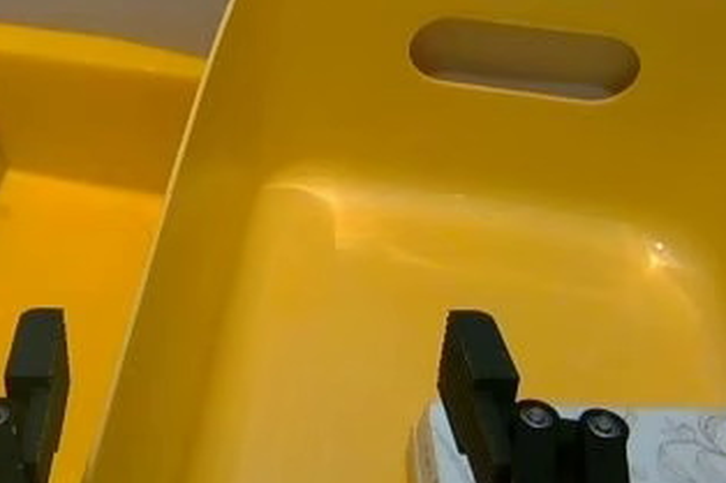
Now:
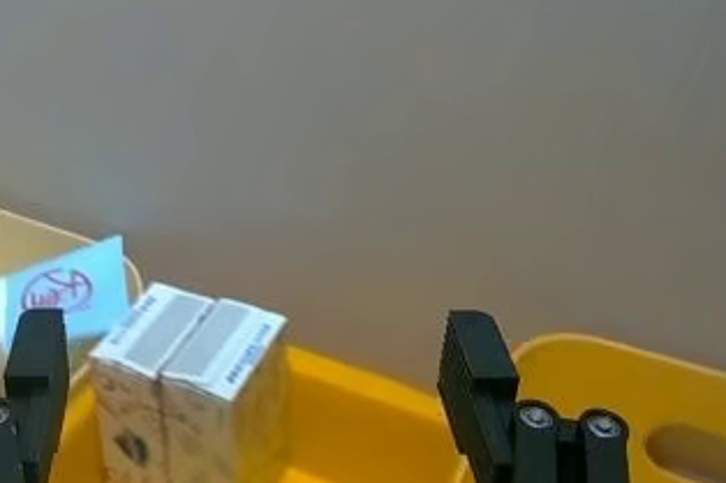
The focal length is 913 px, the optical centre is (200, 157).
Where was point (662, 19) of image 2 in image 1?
out of view
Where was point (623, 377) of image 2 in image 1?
out of view
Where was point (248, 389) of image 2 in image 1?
out of view
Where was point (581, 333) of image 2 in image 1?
out of view
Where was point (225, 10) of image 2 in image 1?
out of view
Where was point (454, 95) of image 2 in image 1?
out of view
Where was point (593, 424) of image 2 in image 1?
on the gripper
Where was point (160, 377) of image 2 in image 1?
out of view
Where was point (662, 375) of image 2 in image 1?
out of view
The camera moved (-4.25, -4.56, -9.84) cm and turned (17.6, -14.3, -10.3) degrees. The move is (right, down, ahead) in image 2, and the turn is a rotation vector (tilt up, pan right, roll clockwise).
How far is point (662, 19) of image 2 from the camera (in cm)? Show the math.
Match in image 1: out of view, so can't triangulate
Depth by eye: about 32.6 cm
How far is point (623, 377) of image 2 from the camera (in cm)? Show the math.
Match in image 1: out of view, so can't triangulate
Depth by eye: about 39.0 cm
